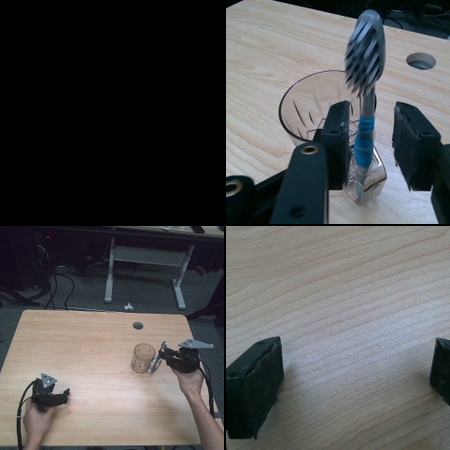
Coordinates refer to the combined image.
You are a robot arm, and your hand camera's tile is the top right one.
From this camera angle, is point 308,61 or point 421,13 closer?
point 308,61

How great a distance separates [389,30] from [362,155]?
368 millimetres

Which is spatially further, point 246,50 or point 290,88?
point 246,50

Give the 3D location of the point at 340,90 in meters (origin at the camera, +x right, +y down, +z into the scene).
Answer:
(0.003, -0.021, 0.198)

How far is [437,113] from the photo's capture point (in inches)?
10.30

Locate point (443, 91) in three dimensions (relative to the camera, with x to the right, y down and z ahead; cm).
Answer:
(15.5, -3.1, 28.6)

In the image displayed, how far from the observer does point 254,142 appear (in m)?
0.272

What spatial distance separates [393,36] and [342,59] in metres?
0.123

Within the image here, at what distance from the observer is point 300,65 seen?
1.204 feet

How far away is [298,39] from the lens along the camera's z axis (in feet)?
1.401

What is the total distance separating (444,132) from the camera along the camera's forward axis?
242 millimetres

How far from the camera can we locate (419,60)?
354 mm

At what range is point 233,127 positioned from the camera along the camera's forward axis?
293 mm

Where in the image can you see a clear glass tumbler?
(308, 105)

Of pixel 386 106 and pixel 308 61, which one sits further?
pixel 308 61

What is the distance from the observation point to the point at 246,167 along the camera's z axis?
0.250m

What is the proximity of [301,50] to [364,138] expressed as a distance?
33.3 centimetres

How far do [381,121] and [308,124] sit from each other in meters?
0.101

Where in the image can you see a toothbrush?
[363,135]
